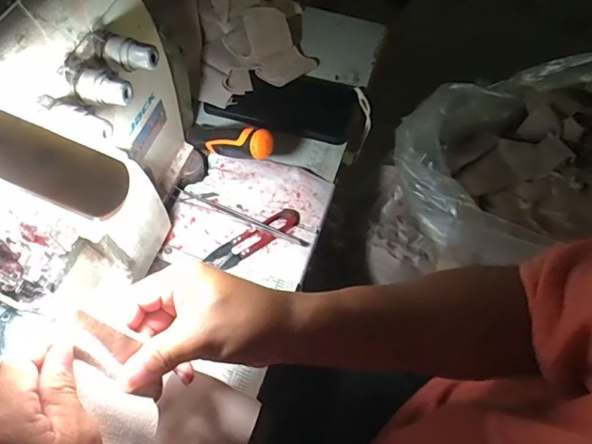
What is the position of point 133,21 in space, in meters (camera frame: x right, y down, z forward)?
(-0.119, -0.148, 0.311)

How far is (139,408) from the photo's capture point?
9.29 inches

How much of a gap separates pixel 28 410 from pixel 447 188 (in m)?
0.38

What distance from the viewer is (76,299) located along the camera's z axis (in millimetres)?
316

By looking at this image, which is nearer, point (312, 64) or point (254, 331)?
point (254, 331)

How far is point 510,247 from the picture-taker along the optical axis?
42.1 cm

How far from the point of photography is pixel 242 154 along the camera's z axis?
1.382ft

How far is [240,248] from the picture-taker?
428 millimetres

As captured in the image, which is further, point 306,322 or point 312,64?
point 312,64

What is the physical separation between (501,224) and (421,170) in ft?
0.27

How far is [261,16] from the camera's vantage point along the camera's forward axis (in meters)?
0.51

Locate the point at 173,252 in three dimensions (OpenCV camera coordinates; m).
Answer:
(-0.120, 0.030, 0.421)

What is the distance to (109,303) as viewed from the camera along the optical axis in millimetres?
346

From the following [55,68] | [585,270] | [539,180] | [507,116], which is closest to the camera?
[55,68]

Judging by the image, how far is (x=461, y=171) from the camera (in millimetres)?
558

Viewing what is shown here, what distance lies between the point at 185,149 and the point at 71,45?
7.95 inches

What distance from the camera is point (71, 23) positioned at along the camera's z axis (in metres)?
0.26

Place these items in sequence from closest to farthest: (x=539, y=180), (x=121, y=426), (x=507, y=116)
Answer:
(x=121, y=426), (x=539, y=180), (x=507, y=116)

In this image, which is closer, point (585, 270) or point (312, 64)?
point (585, 270)

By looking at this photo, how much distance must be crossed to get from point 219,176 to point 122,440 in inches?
11.29

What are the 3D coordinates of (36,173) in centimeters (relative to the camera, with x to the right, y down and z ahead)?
(-11.7, -2.2, 18.6)

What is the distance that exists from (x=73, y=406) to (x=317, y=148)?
36.5 centimetres

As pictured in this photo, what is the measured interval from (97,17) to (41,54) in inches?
2.07
